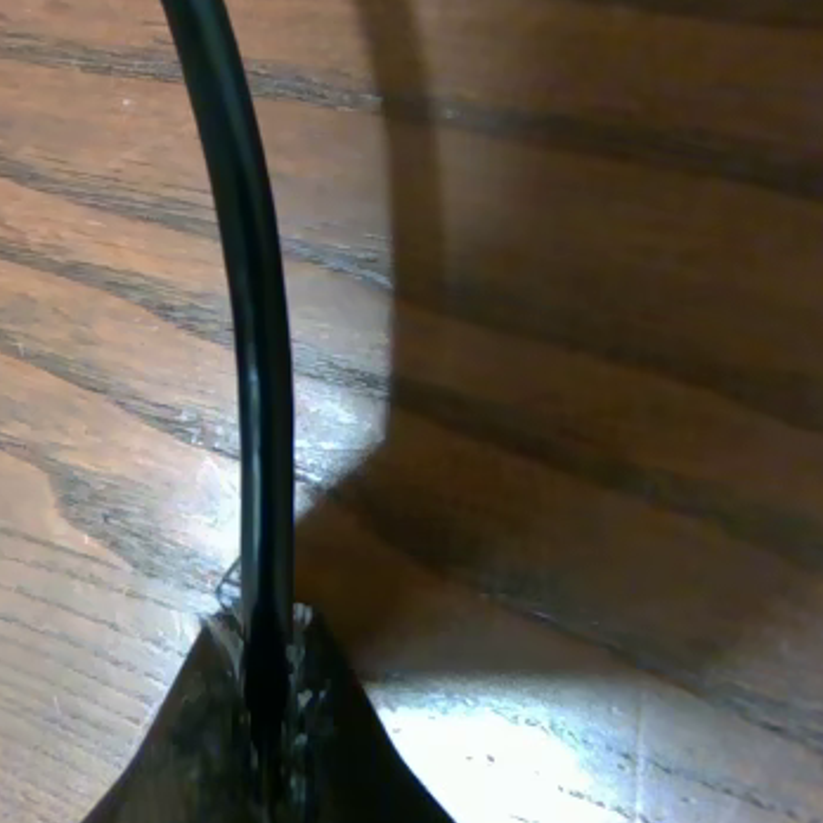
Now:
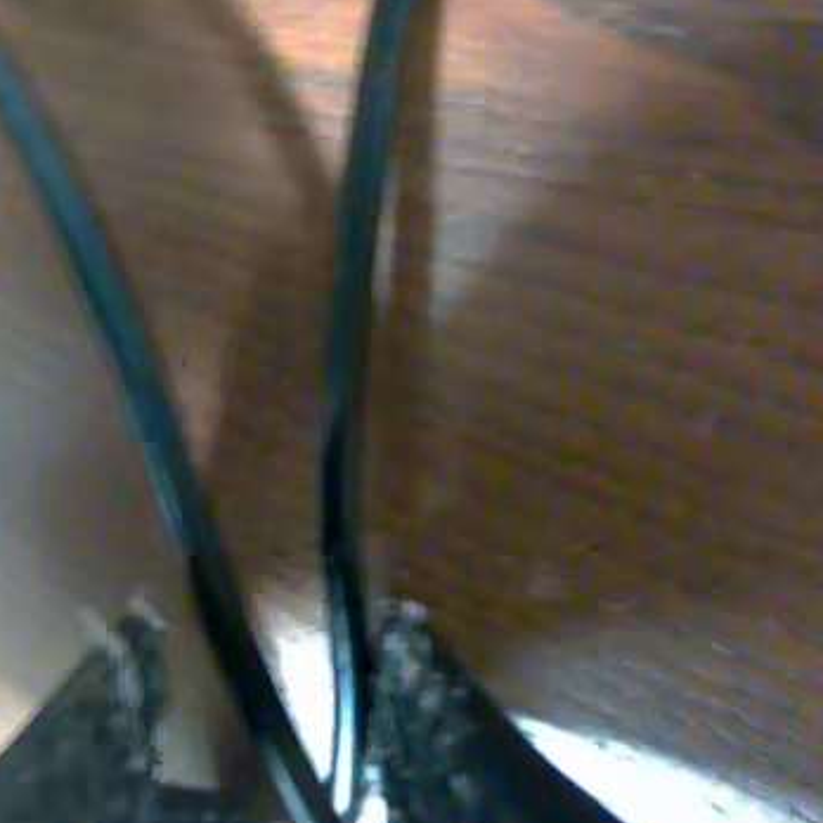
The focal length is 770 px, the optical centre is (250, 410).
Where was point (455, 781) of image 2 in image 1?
on the gripper
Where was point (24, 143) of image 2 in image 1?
out of view
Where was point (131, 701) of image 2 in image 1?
on the gripper
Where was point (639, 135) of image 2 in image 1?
out of view
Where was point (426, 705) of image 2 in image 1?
on the gripper
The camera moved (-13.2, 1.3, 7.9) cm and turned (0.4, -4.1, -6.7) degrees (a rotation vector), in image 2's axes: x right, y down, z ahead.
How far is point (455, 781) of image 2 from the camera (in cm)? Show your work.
In image 1: it moves with the camera, so can't triangulate
Estimated depth ≈ 6.9 cm
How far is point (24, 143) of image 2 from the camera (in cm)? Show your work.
In image 1: out of view, so can't triangulate
Estimated depth ≈ 10.5 cm
